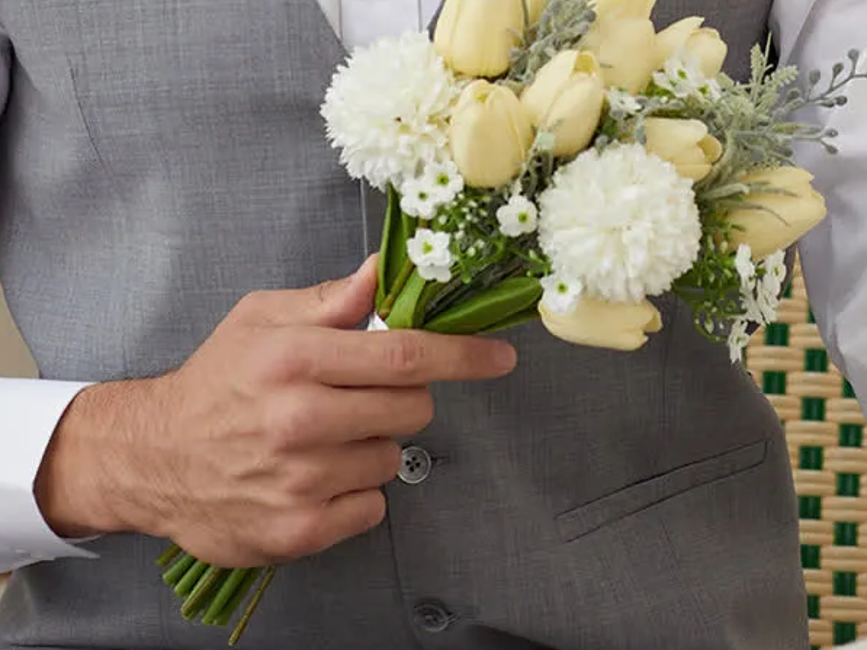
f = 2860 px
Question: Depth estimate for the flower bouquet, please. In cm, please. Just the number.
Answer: 96.8

